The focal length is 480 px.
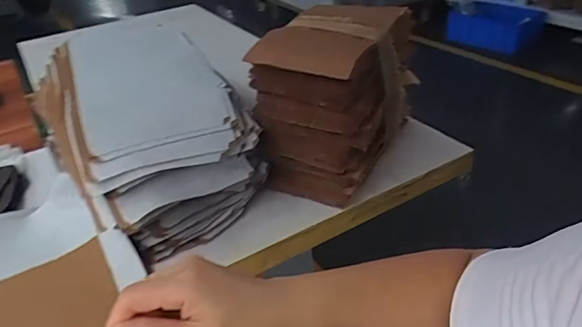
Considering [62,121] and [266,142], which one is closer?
[62,121]

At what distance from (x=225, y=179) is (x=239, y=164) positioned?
33mm

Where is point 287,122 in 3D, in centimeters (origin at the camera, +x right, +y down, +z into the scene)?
(-0.4, -5.1, 59.6)

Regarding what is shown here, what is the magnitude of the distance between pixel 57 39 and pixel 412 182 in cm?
111.6

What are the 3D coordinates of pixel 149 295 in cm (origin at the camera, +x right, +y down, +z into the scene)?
(-8.9, 8.3, 30.7)

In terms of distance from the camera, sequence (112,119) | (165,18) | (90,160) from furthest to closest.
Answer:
(165,18) → (112,119) → (90,160)

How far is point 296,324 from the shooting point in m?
0.343

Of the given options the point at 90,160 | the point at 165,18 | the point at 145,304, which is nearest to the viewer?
the point at 145,304

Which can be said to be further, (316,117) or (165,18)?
(165,18)

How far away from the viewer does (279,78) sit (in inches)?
22.50

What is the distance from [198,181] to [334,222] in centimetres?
18.6

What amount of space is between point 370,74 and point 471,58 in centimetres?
216.8

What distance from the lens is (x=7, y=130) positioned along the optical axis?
941 mm

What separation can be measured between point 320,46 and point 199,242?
27.9 centimetres

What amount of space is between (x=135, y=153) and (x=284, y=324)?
290mm

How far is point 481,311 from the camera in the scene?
345 mm

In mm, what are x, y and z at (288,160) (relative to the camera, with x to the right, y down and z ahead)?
(-3, -3, 622)

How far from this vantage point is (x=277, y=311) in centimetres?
33.3

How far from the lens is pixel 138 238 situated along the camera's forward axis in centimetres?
58.7

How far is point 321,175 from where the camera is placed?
0.608 metres

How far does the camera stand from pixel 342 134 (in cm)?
56.3

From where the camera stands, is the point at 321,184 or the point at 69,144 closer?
the point at 69,144

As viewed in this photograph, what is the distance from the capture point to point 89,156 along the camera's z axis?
534 mm
